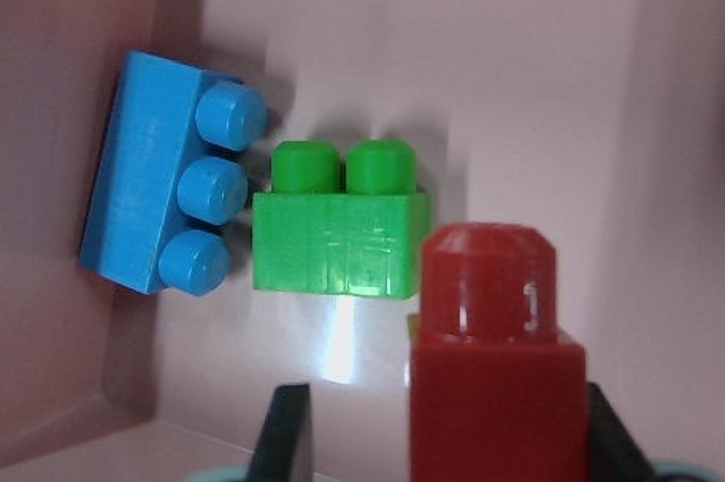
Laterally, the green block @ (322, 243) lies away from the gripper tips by 3.4 cm left.
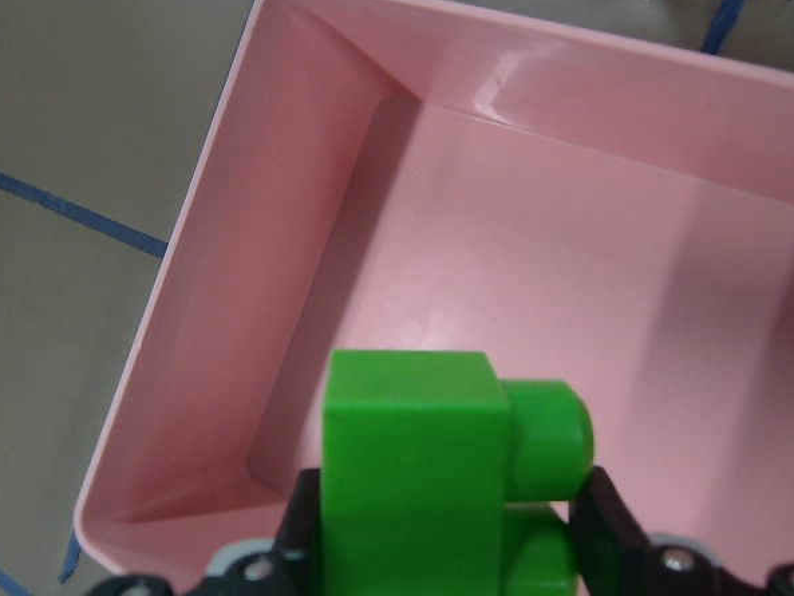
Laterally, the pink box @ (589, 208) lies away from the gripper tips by 7.4 cm right.
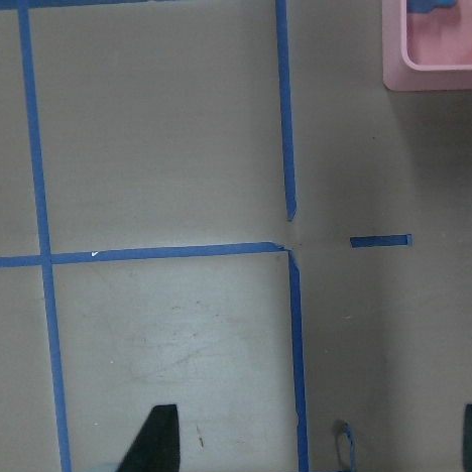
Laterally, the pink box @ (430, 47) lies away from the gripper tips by 11.9 cm right.
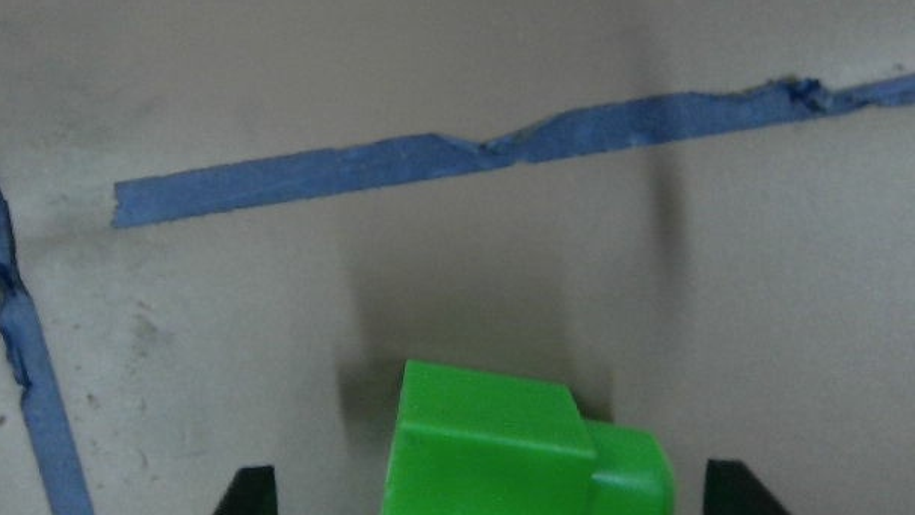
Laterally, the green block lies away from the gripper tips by 0.3 cm right.
